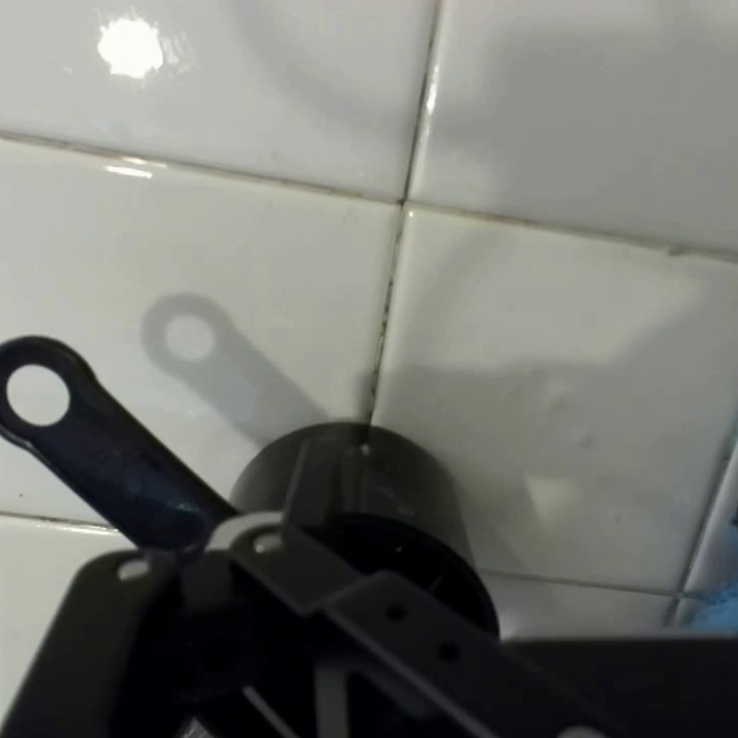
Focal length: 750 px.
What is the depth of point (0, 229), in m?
0.197
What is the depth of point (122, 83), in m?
0.185
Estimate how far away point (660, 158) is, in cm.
19.6
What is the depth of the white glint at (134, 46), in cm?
18.4
